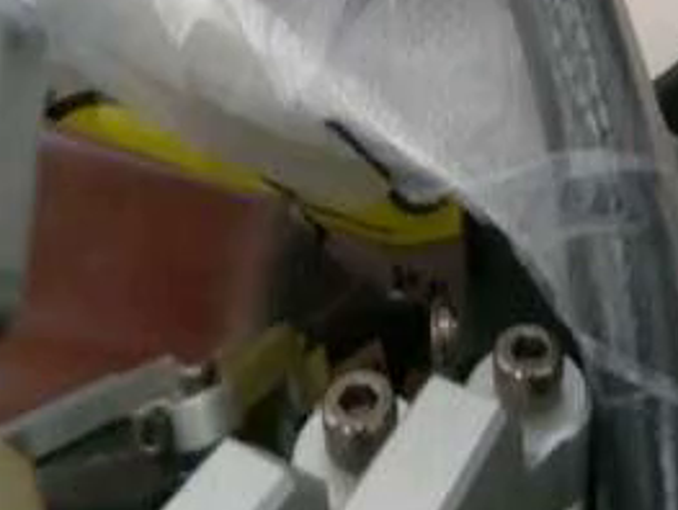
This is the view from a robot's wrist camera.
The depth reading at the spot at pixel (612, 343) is 84 millimetres.
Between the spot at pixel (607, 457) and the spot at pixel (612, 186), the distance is 22 millimetres.
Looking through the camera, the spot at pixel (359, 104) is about 89 millimetres away.
